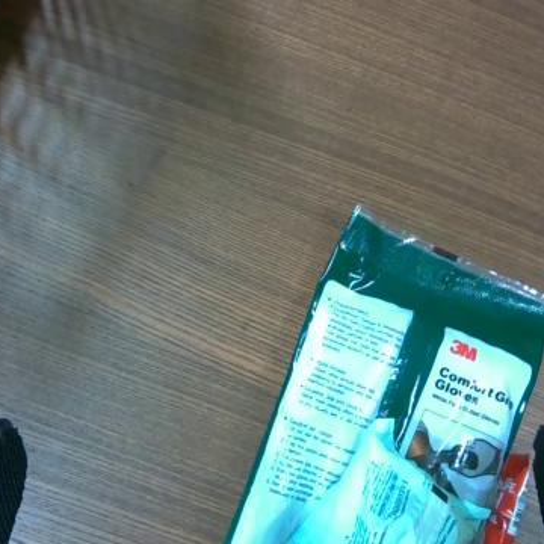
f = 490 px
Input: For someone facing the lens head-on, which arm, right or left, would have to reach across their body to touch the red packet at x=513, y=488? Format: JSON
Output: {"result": "right"}
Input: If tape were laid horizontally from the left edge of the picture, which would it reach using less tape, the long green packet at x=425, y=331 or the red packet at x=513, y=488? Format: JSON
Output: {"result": "the long green packet"}
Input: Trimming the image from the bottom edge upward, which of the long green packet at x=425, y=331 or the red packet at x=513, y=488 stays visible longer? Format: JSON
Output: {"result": "the long green packet"}
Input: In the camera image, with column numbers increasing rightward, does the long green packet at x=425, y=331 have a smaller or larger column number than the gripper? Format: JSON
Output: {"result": "larger"}
